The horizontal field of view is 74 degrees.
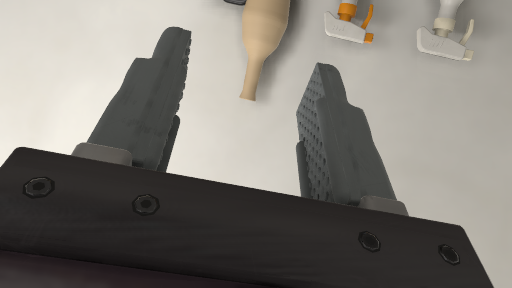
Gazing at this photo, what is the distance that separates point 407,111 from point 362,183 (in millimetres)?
658

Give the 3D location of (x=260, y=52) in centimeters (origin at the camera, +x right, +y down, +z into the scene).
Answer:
(0.9, -18.0, 67.7)

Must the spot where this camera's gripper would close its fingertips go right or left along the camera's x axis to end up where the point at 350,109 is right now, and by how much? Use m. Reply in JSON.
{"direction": "right", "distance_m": 0.037}

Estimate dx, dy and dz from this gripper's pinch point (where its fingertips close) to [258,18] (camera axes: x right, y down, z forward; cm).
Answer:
(0.8, -20.6, 49.7)

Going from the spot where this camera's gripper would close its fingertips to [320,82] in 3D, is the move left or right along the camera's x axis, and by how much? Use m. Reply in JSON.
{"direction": "right", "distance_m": 0.029}

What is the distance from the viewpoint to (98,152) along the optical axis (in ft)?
0.25

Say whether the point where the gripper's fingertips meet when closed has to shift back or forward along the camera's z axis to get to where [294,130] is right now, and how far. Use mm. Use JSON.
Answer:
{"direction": "forward", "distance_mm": 593}

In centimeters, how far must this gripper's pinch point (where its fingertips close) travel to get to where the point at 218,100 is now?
63.7

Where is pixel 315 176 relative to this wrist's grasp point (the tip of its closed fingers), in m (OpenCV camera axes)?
(0.024, 0.042, -0.032)

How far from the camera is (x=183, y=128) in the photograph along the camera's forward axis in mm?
805

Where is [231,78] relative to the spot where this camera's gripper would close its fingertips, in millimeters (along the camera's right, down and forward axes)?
(-51, -116, 617)

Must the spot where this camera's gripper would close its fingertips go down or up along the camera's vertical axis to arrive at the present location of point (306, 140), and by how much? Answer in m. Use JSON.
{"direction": "down", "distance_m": 0.029}

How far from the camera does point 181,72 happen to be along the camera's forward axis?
0.11 metres

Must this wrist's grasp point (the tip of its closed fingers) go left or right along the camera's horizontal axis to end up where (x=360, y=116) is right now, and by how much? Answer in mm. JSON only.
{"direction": "right", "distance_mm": 40}

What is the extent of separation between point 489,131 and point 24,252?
2.539 feet

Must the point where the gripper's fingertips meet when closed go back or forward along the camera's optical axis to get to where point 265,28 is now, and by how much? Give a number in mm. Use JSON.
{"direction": "forward", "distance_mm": 501}

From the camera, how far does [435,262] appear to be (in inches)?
2.68

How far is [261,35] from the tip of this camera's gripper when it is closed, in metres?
0.54

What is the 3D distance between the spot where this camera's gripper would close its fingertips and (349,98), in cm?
59.8

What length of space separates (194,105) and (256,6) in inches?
10.48
